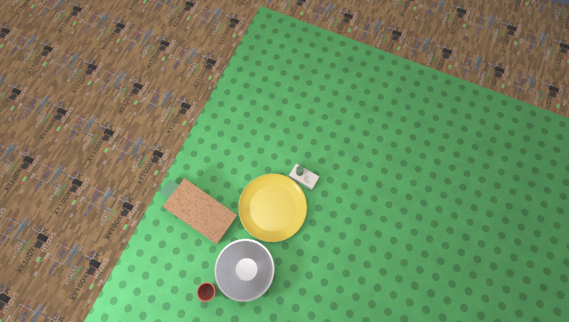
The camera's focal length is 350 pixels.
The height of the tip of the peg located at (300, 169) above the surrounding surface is 3.6 centimetres.
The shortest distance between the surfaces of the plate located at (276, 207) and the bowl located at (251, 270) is 2.8 centimetres.
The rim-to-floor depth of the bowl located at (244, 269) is 4.9 centimetres.
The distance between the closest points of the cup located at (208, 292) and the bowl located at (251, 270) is 0.8 centimetres.
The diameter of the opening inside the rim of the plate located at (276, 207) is 19.2 centimetres.
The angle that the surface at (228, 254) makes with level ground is 50°.
